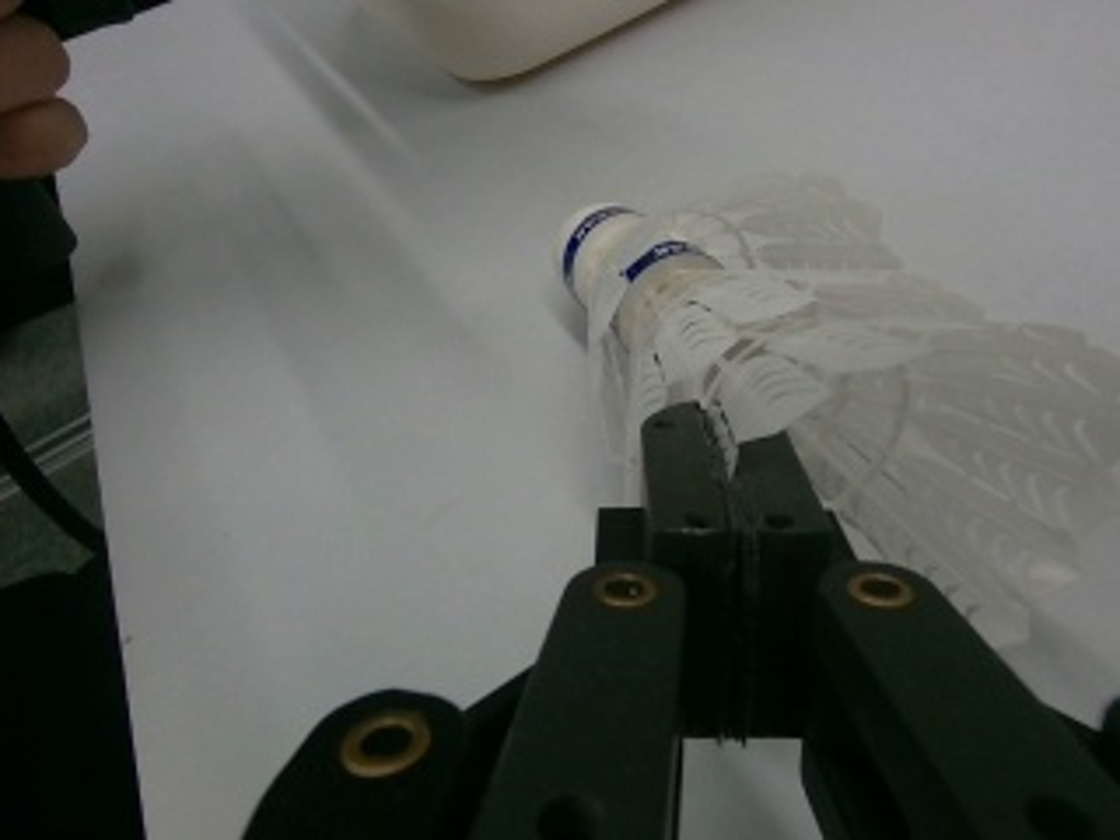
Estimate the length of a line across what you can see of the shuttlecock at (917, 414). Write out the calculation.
Physical size ~ 12.3 cm
Endpoints: (562, 249), (1114, 506)
Apparent size = sqrt((1114 - 562)**2 + (506 - 249)**2) = 609 px
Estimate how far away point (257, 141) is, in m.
0.296
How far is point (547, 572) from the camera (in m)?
0.147
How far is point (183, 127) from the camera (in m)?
0.320
